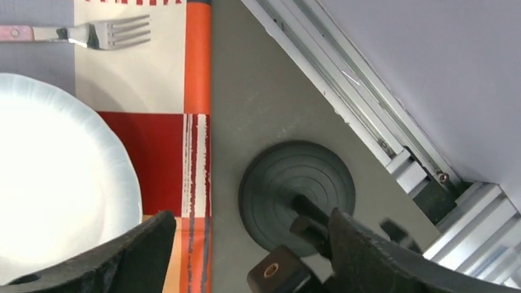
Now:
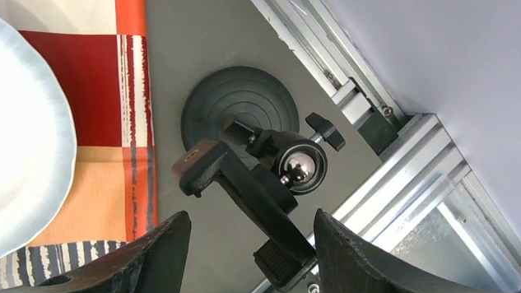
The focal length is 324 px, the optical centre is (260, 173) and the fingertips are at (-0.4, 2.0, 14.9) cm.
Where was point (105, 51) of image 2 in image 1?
[172, 128]
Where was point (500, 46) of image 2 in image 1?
out of view
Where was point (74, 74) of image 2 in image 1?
[143, 149]
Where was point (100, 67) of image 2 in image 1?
[166, 142]
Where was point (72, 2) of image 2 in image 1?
[146, 86]
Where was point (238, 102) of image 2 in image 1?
[295, 176]
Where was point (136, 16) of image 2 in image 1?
[202, 97]
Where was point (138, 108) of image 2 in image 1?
[199, 181]
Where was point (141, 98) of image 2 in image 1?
[202, 171]
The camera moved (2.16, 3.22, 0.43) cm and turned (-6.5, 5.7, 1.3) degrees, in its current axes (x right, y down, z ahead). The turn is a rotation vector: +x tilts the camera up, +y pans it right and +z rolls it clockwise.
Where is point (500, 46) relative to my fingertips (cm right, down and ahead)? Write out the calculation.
In image 1: out of view, so can't triangulate
Estimated depth ≈ 21.6 cm
Right of the camera ≈ 16.3 cm
Down from the camera ≈ -8.6 cm
Offset = (right, down, depth) − fingertips = (16.3, -8.6, 21.6) − (-0.4, 2.0, 14.9) = (16.7, -10.6, 6.7) cm
Between the fingers? no
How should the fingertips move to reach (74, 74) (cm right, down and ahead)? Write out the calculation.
In image 1: (143, 149)
Lens distortion: small
Without the rotation = (143, 149) rotated by (6.5, -5.7, -1.3) degrees = (102, 113)
Shift in y = 113 − 74 = 39 px
Pixels from centre = 113 − 173 = -60 px
Depth = (focal length × move down − pixels from centre × move ahead) ÷ shift = (324 × 3.22 − (-60) × 0.43) ÷ 39 = (1043.28 − (-25.8)) ÷ 39 = 1069.08 ÷ 39 = 27.4 cm
Right of the camera ≈ -15.9 cm
Down from the camera ≈ -8.5 cm
Offset = (right, down, depth) − fingertips = (-15.9, -8.5, 27.4) − (-0.4, 2.0, 14.9) = (-15.5, -10.5, 12.5) cm
Between the fingers? no
